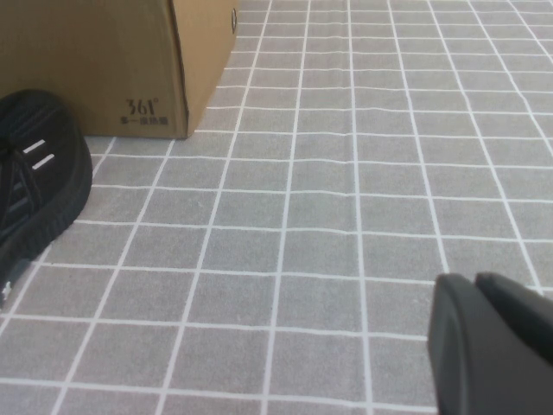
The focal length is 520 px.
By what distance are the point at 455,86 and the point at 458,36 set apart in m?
0.116

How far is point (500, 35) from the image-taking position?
0.558 meters

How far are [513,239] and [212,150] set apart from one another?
220 millimetres

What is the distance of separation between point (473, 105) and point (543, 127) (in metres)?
0.058

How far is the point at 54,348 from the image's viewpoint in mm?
267

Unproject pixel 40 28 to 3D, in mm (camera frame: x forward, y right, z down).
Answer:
(364, -159, -129)

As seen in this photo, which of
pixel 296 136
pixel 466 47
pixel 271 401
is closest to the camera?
pixel 271 401

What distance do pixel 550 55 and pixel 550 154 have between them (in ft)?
0.603

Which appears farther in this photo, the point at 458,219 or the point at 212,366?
the point at 458,219

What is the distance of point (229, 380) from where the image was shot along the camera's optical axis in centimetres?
25.0

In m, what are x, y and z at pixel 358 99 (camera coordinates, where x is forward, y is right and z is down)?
(0.459, 0.078, -0.101)

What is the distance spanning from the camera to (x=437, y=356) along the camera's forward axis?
0.114 meters

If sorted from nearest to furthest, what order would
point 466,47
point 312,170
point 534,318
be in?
point 534,318 < point 312,170 < point 466,47

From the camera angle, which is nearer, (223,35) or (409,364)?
(409,364)

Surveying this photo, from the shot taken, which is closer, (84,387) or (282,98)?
(84,387)

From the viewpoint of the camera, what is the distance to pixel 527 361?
79 millimetres

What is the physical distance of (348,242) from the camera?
0.321 metres

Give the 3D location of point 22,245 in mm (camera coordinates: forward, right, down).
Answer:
(301, -142, 18)

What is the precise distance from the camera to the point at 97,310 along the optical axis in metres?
0.285

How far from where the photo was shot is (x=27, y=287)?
0.299 m

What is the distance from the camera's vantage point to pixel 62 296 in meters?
0.293

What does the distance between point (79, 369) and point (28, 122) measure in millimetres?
184

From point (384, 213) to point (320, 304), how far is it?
9.0 cm
